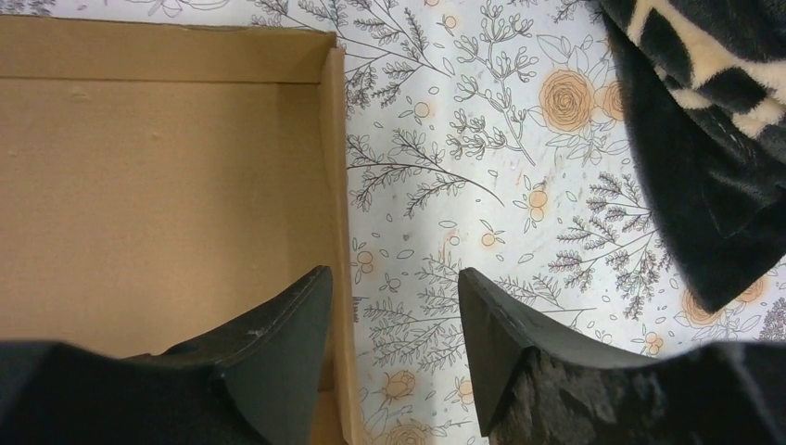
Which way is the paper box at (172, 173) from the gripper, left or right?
left
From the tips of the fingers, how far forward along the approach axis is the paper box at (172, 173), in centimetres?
8 centimetres
